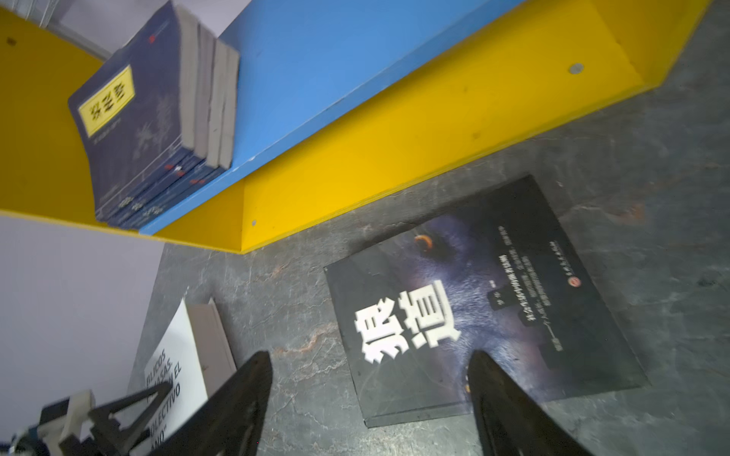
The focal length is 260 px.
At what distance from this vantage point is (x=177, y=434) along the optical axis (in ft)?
0.205

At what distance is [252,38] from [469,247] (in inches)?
11.32

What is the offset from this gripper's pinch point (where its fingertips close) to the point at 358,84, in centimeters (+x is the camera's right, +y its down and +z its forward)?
(-0.5, -13.0, 6.5)

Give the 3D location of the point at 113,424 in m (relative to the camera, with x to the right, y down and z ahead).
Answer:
(-0.310, 0.232, 0.310)

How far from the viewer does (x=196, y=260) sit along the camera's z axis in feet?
1.650

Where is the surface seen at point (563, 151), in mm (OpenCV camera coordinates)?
(167, -55, 218)

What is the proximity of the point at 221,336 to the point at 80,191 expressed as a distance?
0.244 meters

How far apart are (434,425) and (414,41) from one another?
0.279 m

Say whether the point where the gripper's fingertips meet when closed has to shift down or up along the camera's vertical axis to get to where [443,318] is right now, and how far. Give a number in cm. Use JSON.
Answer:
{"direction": "down", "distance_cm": 3.2}

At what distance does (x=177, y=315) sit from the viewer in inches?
15.66

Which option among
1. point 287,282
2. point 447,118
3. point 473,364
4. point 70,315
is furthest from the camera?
point 70,315

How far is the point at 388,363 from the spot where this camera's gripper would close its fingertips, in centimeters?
16.8

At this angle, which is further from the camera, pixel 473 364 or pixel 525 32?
pixel 525 32

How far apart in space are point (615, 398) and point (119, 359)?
811 mm

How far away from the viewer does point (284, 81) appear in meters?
0.207

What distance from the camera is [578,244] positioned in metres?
0.200

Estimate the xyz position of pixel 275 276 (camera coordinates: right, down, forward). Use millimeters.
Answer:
(-133, 76, 366)

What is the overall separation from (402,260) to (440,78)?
193 mm

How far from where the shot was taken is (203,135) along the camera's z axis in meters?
0.208

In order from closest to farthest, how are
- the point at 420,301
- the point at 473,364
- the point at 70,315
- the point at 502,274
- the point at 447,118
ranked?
the point at 473,364, the point at 502,274, the point at 420,301, the point at 447,118, the point at 70,315

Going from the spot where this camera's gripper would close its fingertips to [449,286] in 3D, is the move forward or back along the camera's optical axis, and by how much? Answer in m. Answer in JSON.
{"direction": "forward", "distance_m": 0.136}

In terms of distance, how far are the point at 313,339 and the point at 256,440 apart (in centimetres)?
23.6

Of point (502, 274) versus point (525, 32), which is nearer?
point (502, 274)

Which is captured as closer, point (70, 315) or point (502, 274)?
point (502, 274)

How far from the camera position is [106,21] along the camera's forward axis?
480mm

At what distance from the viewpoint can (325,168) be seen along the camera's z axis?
34.8cm

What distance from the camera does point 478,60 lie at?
26.5cm
